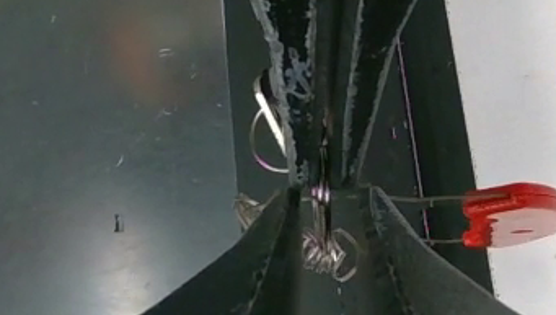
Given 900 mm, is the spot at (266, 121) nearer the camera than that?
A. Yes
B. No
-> A
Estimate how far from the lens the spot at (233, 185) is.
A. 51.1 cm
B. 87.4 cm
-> A
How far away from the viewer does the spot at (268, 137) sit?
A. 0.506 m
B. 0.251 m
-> A
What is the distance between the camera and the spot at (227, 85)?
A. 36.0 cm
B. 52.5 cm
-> B
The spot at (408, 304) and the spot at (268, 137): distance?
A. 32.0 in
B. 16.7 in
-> B
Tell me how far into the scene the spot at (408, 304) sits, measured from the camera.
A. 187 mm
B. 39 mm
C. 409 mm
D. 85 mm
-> D
